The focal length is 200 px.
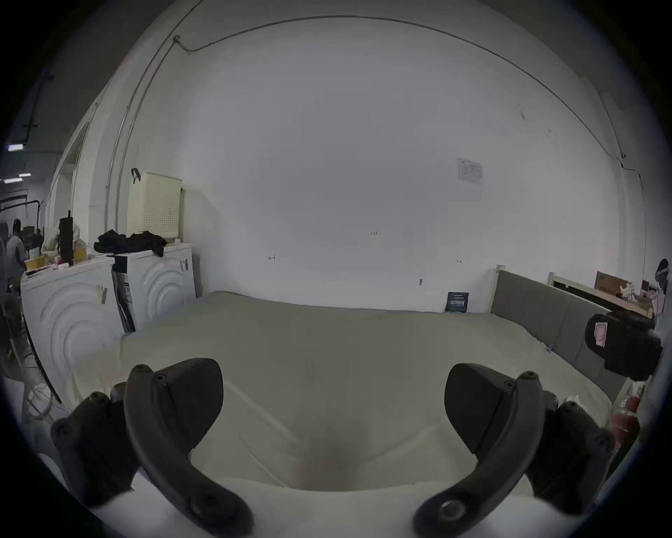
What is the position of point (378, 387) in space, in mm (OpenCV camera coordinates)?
(127, 357, 525)

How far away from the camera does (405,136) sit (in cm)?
105.0

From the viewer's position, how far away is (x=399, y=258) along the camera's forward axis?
1194mm

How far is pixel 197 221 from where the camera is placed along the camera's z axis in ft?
4.05

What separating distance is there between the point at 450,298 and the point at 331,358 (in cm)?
97.6

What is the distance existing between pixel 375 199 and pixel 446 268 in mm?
647

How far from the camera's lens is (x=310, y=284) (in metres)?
1.25

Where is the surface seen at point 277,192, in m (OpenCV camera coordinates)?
(-0.380, -0.492, 1.170)

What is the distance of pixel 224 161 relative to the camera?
114.5 cm

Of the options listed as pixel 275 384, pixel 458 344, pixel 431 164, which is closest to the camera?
pixel 275 384

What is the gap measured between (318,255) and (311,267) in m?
0.09

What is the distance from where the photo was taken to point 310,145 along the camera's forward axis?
3.613 ft

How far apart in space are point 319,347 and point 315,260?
618 mm

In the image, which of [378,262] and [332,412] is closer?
[332,412]

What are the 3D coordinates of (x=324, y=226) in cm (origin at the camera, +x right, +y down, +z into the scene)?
(-7.5, -26.3, 119.0)

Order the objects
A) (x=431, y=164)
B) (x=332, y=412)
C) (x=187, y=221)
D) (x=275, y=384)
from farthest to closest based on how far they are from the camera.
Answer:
(x=187, y=221) > (x=431, y=164) > (x=275, y=384) > (x=332, y=412)

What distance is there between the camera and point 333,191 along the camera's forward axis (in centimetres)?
114.8

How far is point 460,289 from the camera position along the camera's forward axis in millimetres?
1202

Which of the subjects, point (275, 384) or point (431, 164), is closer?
point (275, 384)

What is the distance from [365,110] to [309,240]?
96.0 cm

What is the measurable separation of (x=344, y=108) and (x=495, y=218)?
128.8 cm

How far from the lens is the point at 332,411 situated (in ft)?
1.41

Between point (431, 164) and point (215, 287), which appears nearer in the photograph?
point (431, 164)
